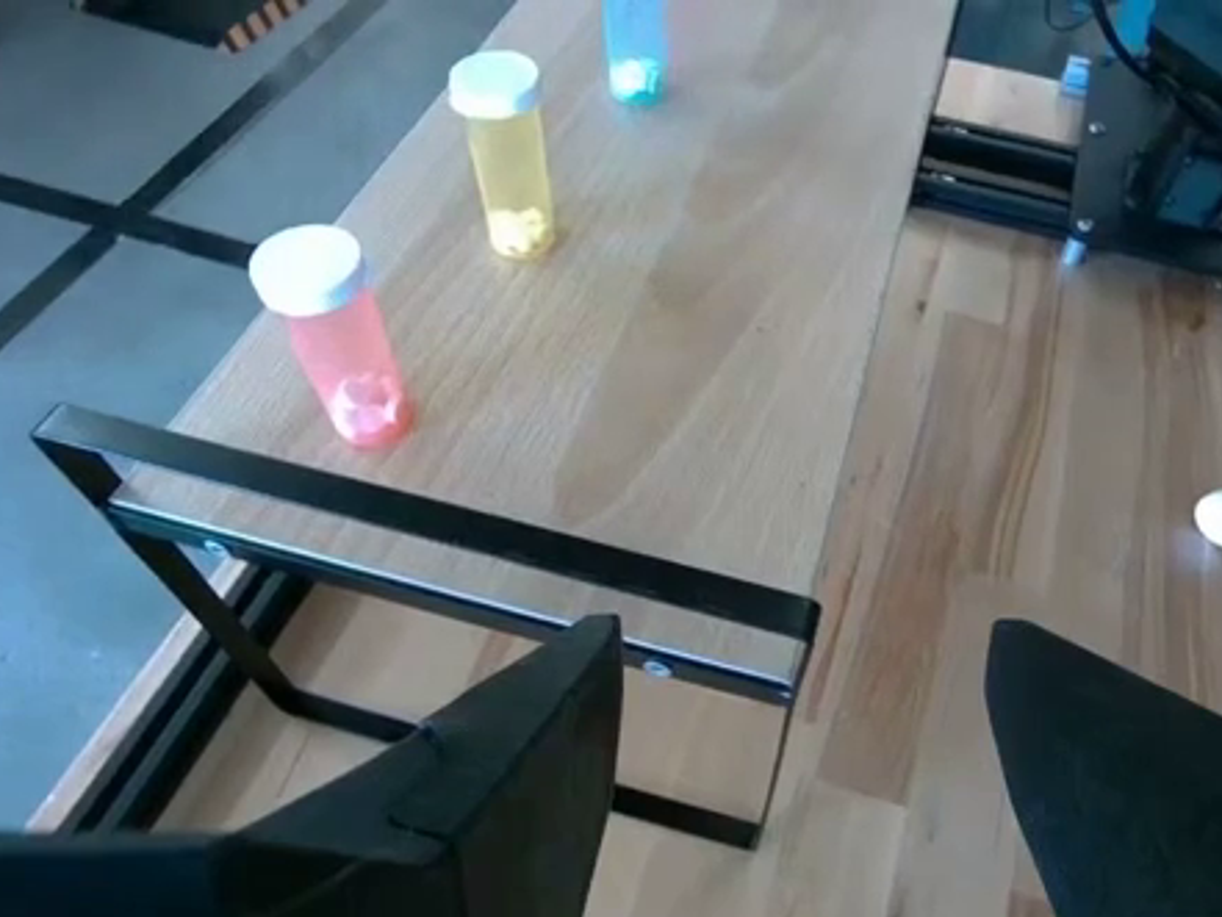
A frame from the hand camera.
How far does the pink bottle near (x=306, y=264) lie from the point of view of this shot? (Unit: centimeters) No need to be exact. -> 22 cm
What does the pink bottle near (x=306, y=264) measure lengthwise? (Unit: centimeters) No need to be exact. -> 6 cm
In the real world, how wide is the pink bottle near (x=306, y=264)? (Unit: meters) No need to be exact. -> 0.02 m
